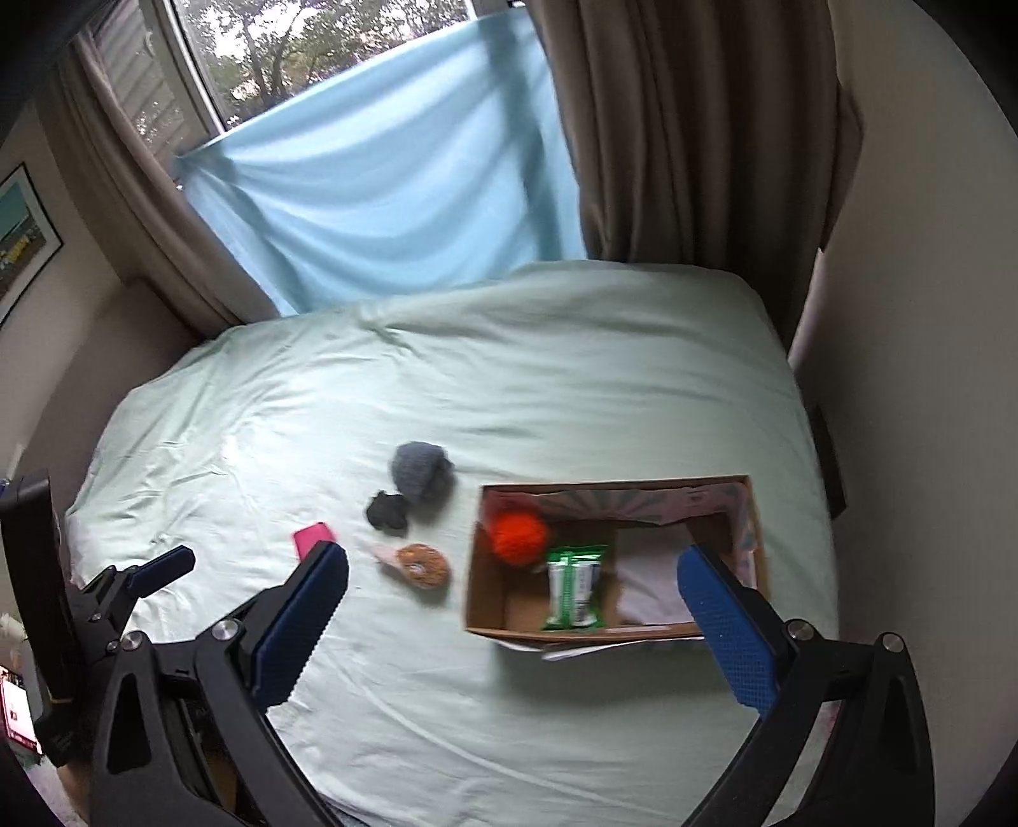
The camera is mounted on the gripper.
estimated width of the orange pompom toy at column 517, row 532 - 6.7 cm
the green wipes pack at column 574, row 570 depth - 42.9 cm
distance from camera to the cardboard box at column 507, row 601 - 46.4 cm
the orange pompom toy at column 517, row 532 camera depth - 44.4 cm
